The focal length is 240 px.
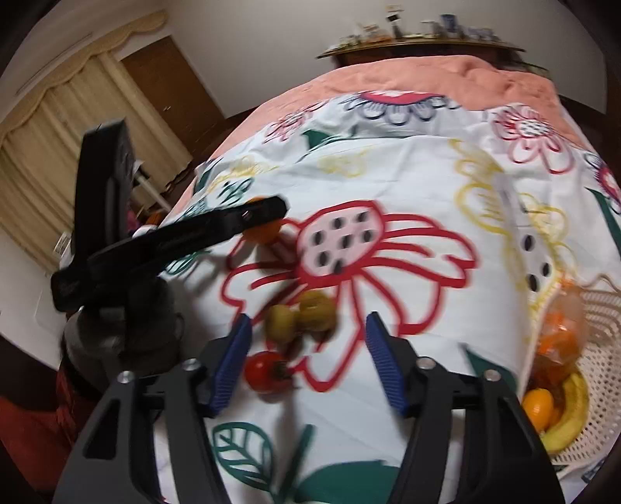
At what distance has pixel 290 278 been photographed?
19.5 centimetres

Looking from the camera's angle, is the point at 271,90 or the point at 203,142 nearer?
the point at 271,90

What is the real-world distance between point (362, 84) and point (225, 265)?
2.889 ft

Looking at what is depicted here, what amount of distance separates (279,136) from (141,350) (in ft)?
1.808

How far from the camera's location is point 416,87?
1.704 feet

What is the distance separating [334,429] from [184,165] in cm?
373.6

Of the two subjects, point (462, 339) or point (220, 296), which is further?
point (220, 296)

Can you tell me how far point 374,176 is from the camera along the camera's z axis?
0.239 meters

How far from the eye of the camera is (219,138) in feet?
10.932

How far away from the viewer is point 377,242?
0.181 m

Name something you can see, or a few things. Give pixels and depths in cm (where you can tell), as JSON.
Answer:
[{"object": "banana", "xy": [568, 422]}, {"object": "red tomato", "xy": [268, 371], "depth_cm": 13.5}, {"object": "white mesh basket", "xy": [598, 411]}, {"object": "small orange fruit", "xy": [537, 405]}]

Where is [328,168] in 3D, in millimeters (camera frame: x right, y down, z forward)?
(23, -103, 269)

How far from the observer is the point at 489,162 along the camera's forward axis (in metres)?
0.212

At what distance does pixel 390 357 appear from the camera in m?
0.084

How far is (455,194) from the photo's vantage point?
7.11 inches

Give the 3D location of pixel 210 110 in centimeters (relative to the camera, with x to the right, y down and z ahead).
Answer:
(-163.5, -241.8, 319.0)

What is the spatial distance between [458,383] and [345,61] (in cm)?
281.6

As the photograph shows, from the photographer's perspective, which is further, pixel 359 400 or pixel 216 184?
pixel 216 184
